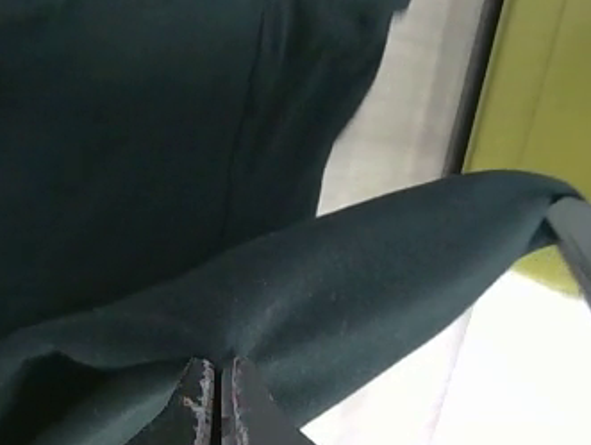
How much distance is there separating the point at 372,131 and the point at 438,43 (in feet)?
0.306

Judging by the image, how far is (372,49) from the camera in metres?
0.431

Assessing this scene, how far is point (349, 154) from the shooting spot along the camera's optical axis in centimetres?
46.6

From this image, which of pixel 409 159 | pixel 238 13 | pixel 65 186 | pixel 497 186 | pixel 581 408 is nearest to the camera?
pixel 65 186

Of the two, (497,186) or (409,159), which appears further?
(409,159)

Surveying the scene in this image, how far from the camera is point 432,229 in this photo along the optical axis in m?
0.258

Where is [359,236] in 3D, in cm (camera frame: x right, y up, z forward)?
(2.1, -0.5, 23.2)

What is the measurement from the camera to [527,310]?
0.807 meters

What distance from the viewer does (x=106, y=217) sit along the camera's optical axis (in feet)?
1.002

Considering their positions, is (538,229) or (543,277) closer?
(538,229)

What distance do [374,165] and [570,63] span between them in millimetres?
161

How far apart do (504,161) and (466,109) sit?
2.51 inches

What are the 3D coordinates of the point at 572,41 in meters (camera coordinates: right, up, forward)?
(0.195, 0.127, 0.523)

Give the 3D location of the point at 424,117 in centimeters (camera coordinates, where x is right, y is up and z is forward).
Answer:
(9.5, 7.8, 54.0)

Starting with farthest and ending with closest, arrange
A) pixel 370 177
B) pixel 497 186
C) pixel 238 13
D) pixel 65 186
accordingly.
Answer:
pixel 370 177
pixel 238 13
pixel 497 186
pixel 65 186

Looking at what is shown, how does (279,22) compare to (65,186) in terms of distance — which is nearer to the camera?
(65,186)

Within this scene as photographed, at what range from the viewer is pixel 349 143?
46.2 centimetres

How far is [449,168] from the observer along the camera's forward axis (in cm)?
60.8

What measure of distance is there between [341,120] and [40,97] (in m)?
0.207

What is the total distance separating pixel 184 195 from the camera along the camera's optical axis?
1.126 feet

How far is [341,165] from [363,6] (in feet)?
0.327

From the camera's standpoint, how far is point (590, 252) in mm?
330

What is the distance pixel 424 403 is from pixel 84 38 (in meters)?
0.581
